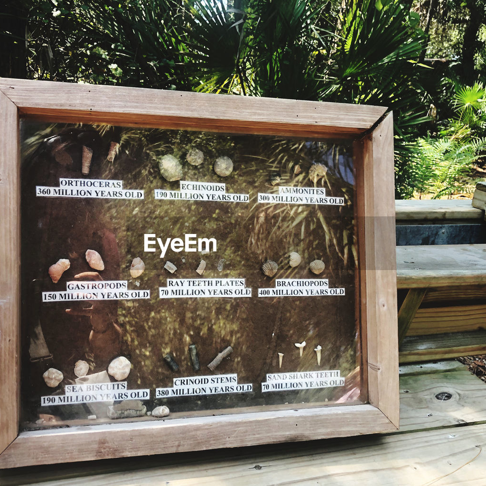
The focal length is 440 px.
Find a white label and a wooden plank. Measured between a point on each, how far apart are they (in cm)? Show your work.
White label: pixel (95, 397), depth ≈ 50.1 cm
Wooden plank: pixel (195, 108), depth ≈ 51.9 cm
Gap in the image plane ≈ 35.5 cm
Depth gap = 51.9 − 50.1 = 1.8 cm
Total distance = √(gap in the image plane² + depth gap²) = √(35.5² + 1.8²) = 35.5 cm
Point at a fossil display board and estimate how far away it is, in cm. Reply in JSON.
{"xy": [186, 273], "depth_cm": 53.8}
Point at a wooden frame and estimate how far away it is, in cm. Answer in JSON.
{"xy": [213, 120], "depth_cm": 53.2}
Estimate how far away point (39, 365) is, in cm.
49.3
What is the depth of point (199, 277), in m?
0.542
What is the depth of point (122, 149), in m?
0.522
